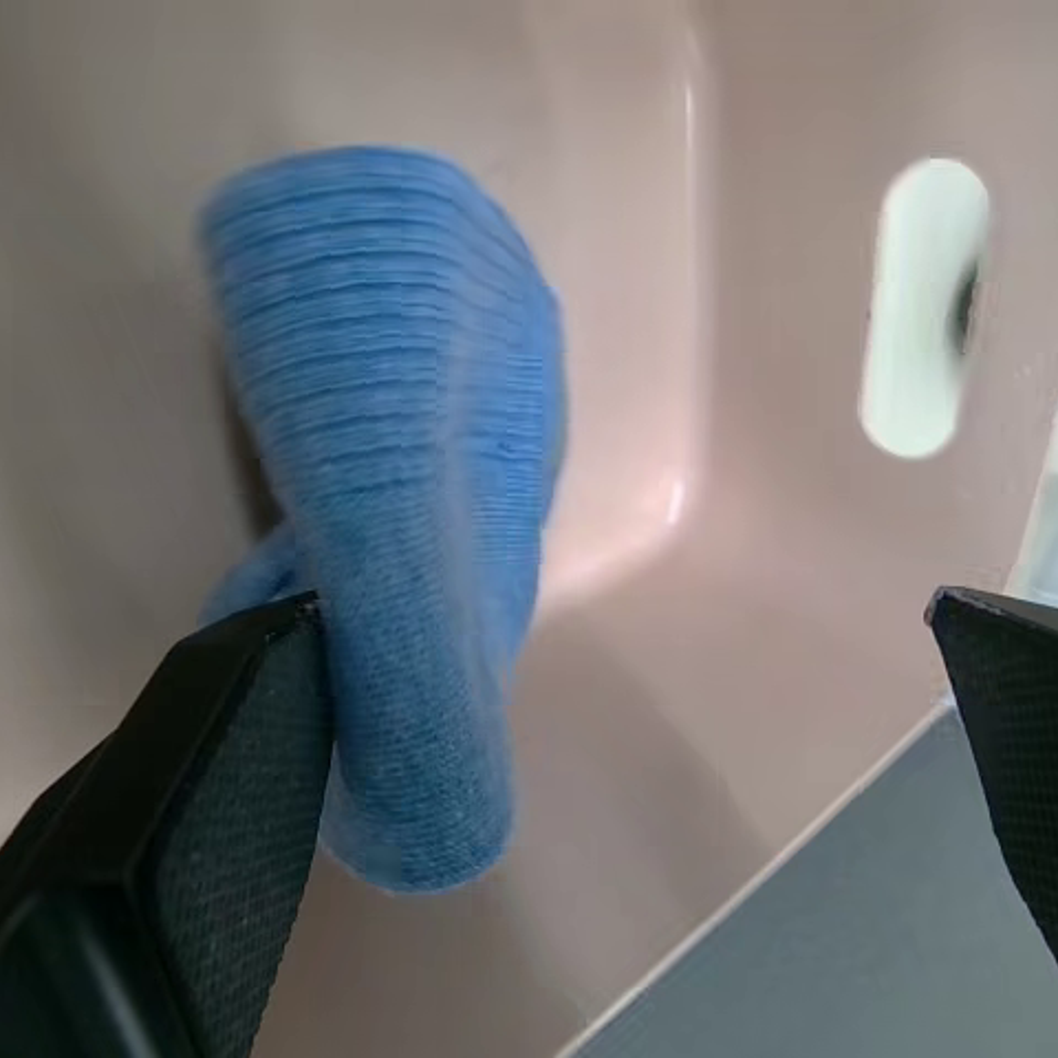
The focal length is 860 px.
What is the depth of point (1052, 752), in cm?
7.7
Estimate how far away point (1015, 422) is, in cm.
19.8
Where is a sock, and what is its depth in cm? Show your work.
Pixel: (417, 490)
Edges: (382, 148), (386, 886)
Span in pixels = √((386 − 382)² + (886 − 148)²) = 738 px
Real span ≈ 8.1 cm
Depth = focal length × real span ÷ span in pixels = 860 × 8.1 ÷ 738 = 9.4 cm
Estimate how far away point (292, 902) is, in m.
0.081
